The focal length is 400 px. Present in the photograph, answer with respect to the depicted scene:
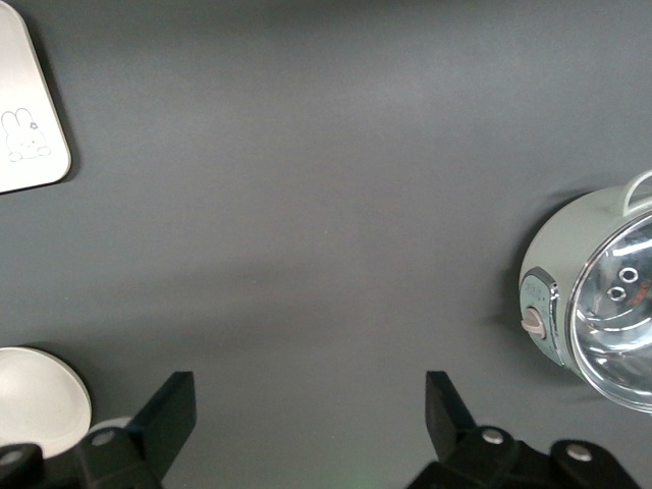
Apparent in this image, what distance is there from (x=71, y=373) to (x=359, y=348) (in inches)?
17.02

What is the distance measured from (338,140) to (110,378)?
49.8cm

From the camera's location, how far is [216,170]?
0.521 metres

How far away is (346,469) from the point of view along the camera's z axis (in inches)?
24.76

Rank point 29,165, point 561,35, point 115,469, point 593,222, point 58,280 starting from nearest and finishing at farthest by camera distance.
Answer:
point 115,469, point 593,222, point 561,35, point 29,165, point 58,280

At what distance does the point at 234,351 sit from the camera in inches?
23.03

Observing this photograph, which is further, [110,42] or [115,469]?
[110,42]

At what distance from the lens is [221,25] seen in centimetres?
47.9

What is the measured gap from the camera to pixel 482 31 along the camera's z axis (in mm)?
470

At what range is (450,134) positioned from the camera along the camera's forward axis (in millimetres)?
499

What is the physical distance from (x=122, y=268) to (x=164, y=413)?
49.7 centimetres

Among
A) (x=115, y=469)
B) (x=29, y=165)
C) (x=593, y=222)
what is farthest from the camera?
(x=29, y=165)

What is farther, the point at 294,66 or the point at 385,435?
the point at 385,435

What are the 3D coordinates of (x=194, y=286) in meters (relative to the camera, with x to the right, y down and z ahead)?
(-0.192, 0.058, 0.562)

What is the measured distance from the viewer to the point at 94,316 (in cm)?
57.9

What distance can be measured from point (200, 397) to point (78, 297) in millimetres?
233

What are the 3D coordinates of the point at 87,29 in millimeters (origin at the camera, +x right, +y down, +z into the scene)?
(-300, -270, 485)

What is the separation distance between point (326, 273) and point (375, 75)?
0.867 ft

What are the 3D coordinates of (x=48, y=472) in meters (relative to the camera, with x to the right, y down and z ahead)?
(-0.073, 0.059, 0.102)

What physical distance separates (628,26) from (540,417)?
21.11 inches

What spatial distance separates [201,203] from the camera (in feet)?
1.746

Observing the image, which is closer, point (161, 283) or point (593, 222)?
point (593, 222)

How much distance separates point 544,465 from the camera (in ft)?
0.326
